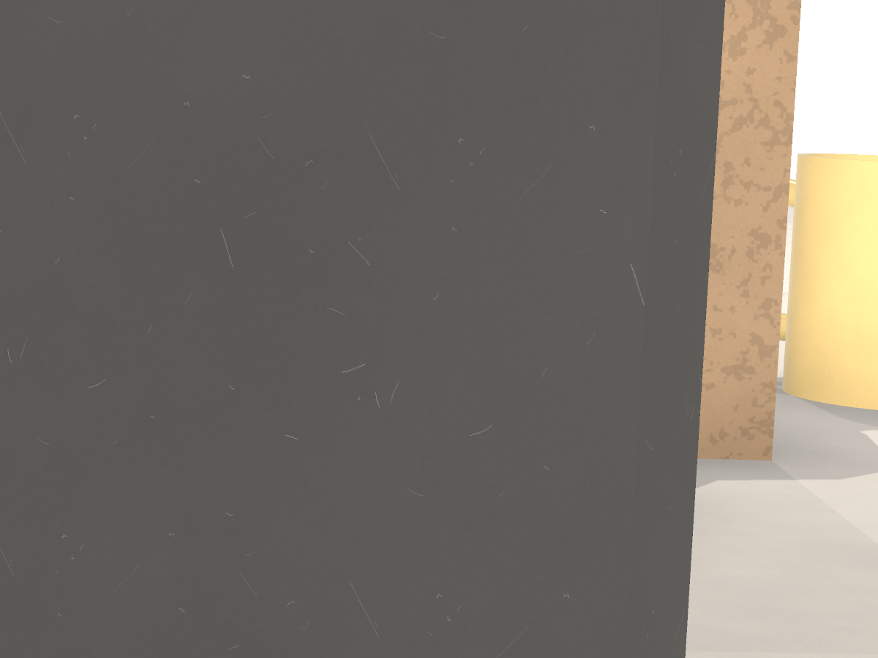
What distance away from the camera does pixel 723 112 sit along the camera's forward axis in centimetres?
64.8

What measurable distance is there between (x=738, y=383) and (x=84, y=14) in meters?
0.405

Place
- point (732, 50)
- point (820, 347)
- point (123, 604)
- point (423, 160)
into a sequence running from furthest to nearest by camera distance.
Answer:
point (820, 347) → point (732, 50) → point (123, 604) → point (423, 160)

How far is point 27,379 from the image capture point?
28.6 cm

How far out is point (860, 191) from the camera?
2.542 feet

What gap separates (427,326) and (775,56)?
40.6 centimetres

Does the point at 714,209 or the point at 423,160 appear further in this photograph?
the point at 714,209

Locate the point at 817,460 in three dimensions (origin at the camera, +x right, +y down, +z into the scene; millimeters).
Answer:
(110, 38, 665)

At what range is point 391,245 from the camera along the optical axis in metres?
0.262

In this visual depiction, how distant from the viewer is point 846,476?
0.641 m

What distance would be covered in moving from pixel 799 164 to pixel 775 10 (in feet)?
0.538

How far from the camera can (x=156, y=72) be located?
0.900 feet

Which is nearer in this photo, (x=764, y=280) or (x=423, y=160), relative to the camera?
(x=423, y=160)

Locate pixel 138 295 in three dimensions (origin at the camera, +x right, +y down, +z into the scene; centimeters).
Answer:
(-3.6, -0.4, 27.8)

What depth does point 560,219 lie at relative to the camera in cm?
25.3

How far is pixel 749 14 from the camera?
2.119 feet

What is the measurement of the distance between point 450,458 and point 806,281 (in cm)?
55.0

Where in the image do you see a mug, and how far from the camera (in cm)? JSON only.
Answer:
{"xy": [833, 281], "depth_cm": 78.4}
